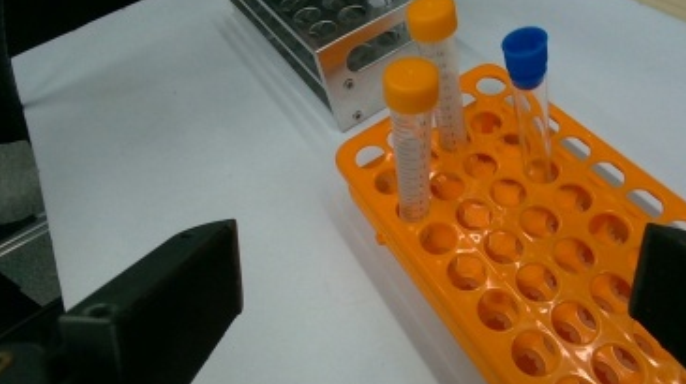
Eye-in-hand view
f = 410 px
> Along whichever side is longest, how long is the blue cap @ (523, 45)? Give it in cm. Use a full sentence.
In real life, the blue cap @ (523, 45) is about 2.2 centimetres long.
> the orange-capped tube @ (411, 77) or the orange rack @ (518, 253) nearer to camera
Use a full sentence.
Looking at the orange-capped tube @ (411, 77) and the orange rack @ (518, 253), the camera sits closer to the orange-capped tube.
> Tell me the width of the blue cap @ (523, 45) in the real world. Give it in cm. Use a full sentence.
The blue cap @ (523, 45) is approximately 1.5 centimetres in width.
